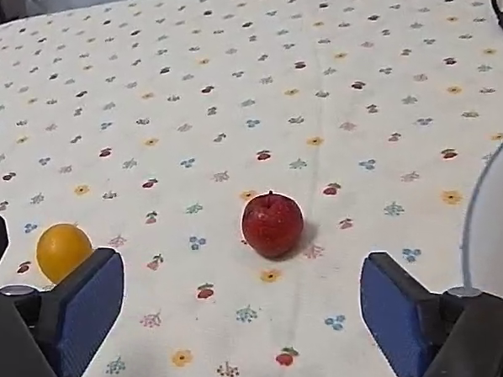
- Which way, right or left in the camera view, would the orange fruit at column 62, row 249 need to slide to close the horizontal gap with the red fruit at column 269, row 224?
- Right.
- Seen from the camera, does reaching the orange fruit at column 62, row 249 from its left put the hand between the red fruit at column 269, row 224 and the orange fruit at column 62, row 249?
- No.
